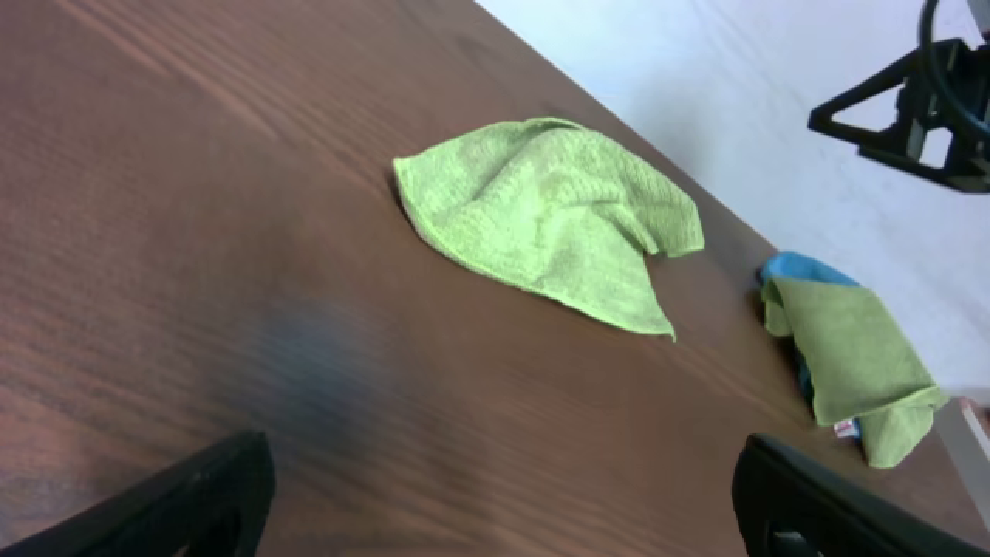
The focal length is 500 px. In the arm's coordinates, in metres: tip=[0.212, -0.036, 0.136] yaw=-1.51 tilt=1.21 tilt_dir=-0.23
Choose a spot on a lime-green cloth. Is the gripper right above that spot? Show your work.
Lime-green cloth: pixel (540, 217)
Spot straight below the gripper: below the image
Gap right in the image ≈ 0.147 m
Gap up in the image ≈ 0.262 m
Image right, in the arm's axes = (cos(yaw), sin(yaw)) = (cos(-1.51), sin(-1.51)) = (0.061, -0.998)
Image up, in the arm's axes = (-sin(yaw), cos(yaw)) = (0.998, 0.061)
Move = gap right × image right + gap up × image up = 0.147 × (0.061, -0.998) + 0.262 × (0.998, 0.061) = (0.270, -0.131) m
Target = tip + move = (0.212, -0.036) + (0.270, -0.131) = (0.482, -0.167) m
Distance to move = √(0.270² + (-0.131)²) = 0.300 m
Lined up (within 0.02 m)? 0.300 ≥ 0.02, so no
